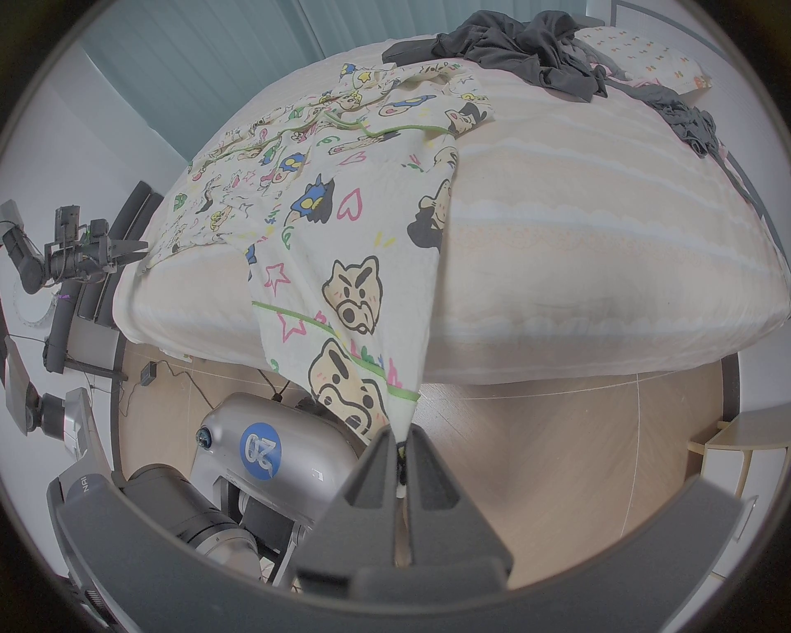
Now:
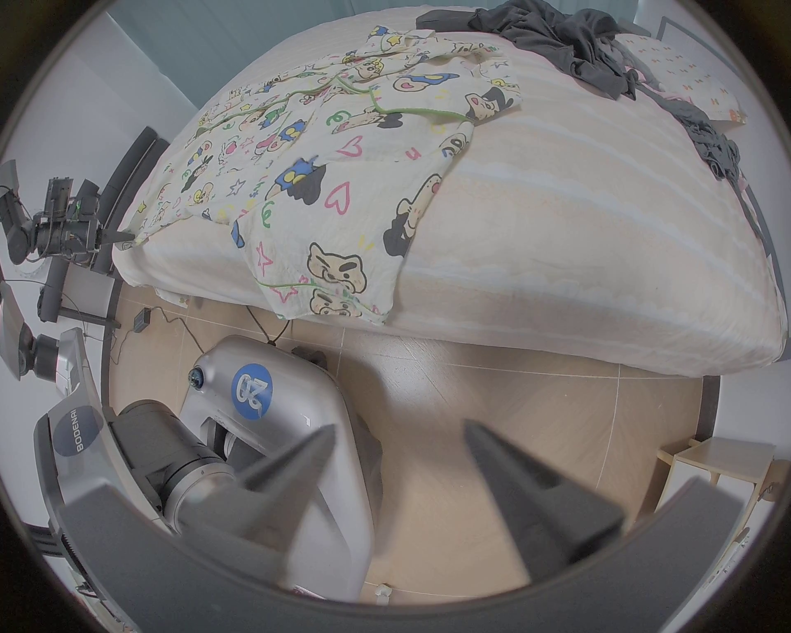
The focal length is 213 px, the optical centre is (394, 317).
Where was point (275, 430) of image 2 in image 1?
[288, 489]
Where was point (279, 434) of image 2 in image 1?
[292, 493]
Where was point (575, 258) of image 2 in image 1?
[581, 293]
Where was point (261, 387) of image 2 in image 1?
[269, 447]
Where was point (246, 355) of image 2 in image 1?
[252, 413]
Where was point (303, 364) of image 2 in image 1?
[309, 418]
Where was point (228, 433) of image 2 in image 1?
[240, 492]
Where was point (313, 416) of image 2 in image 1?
[325, 471]
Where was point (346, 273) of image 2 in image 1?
moved
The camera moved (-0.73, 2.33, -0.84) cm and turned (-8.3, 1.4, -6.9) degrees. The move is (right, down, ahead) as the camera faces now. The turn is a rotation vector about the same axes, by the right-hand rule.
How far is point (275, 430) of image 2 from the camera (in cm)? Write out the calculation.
Same point in image 1: (288, 489)
Lens distortion: too large to triangulate
Depth by eye ~ 28.7 cm
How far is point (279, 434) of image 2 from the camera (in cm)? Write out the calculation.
Same point in image 1: (292, 493)
Lens distortion: too large to triangulate
Depth by eye ~ 28.6 cm
